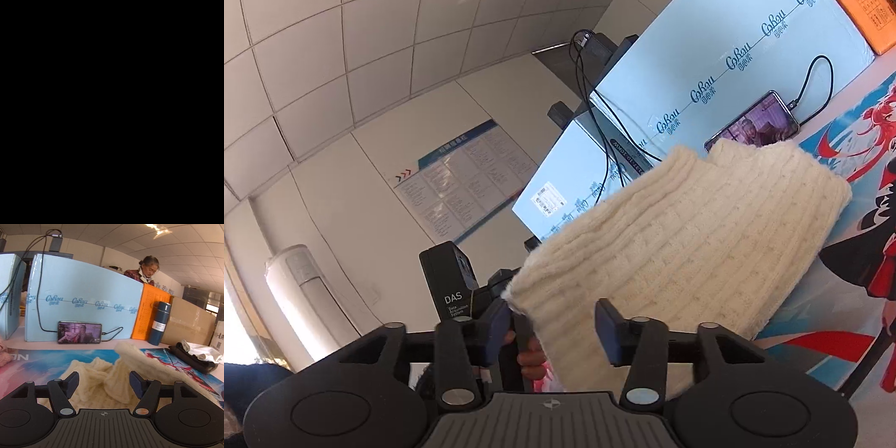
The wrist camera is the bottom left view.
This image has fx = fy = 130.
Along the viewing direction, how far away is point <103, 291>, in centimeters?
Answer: 45.1 centimeters.
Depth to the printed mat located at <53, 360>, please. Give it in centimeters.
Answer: 29.3 centimeters.
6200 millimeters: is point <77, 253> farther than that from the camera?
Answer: No.
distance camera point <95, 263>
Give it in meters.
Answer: 3.668 meters.
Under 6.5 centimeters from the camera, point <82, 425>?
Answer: Yes.
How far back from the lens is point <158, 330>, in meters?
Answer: 0.616 meters.
